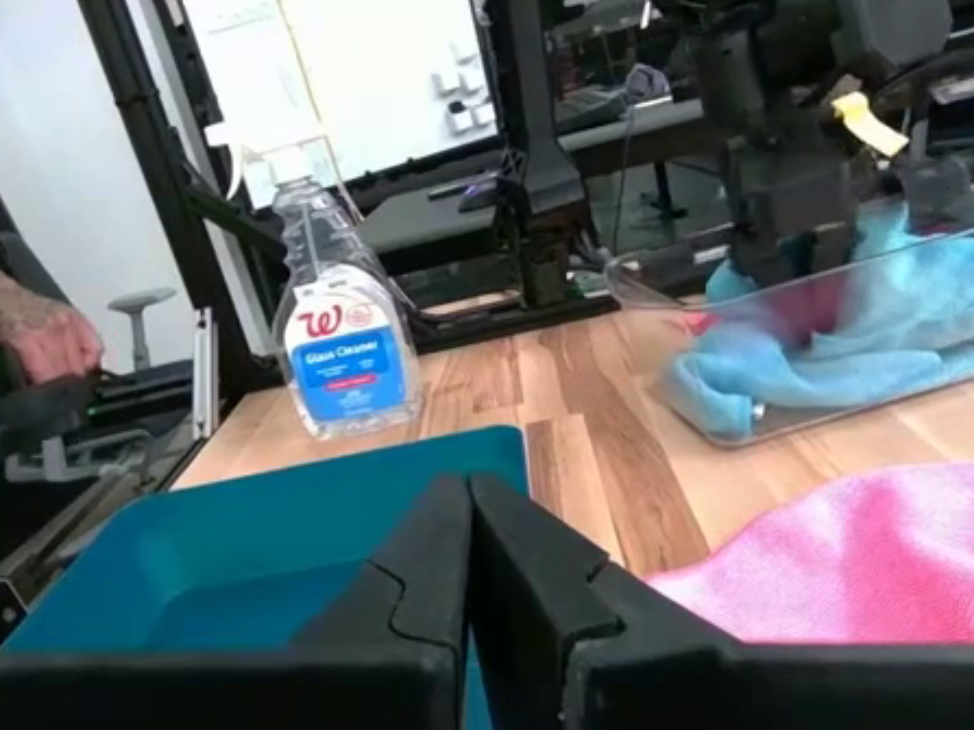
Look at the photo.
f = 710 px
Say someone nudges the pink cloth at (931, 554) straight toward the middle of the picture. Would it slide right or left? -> left
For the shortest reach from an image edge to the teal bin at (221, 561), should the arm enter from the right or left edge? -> left
